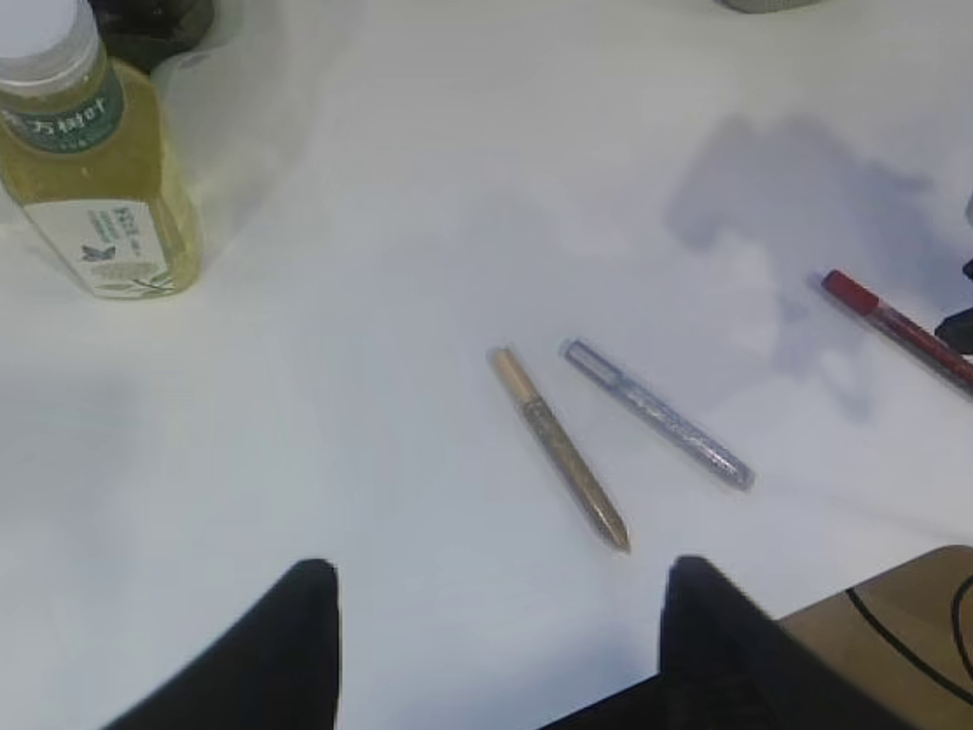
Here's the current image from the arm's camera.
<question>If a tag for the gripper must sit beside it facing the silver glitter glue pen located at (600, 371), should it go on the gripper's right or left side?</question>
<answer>right</answer>
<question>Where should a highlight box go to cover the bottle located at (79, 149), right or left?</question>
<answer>left</answer>
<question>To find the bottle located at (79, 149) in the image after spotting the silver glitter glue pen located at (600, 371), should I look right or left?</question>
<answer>left</answer>
